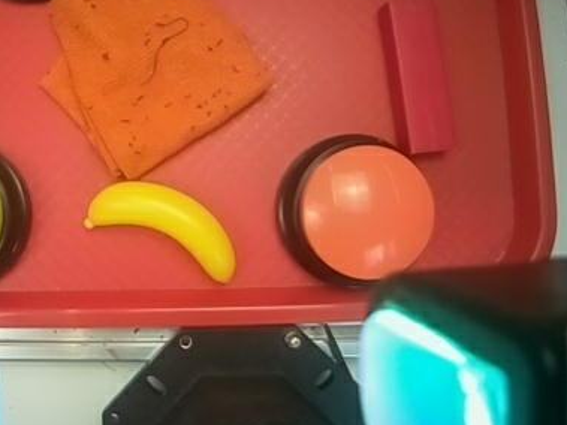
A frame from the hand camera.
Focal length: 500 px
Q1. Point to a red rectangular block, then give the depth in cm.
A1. column 418, row 77, 30.7 cm

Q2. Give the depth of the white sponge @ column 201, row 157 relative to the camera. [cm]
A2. I can't spot any white sponge.

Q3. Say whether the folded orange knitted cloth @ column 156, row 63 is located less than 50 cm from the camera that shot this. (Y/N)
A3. Y.

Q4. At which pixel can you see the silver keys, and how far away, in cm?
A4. I can't find the silver keys in this picture.

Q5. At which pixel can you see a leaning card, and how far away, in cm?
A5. I can't see the leaning card here.

